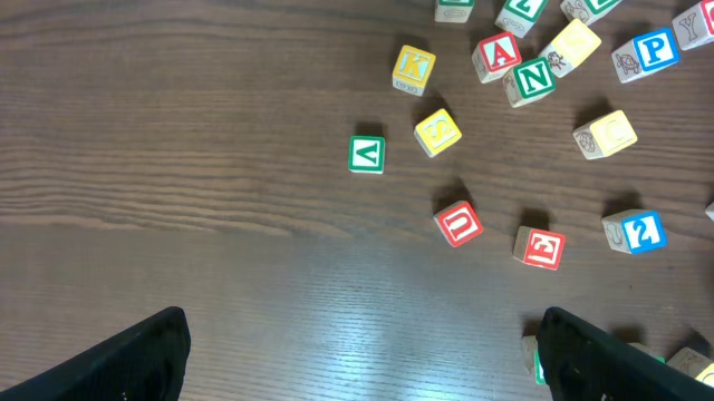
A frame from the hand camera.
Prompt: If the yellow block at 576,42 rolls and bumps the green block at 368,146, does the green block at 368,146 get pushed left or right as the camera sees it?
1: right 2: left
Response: 2

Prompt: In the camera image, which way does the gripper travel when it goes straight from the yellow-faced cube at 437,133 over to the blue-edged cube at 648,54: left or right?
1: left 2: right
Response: 2

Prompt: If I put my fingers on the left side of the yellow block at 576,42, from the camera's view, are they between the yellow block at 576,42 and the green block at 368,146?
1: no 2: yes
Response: 2

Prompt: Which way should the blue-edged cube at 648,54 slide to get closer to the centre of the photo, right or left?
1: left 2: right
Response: 1

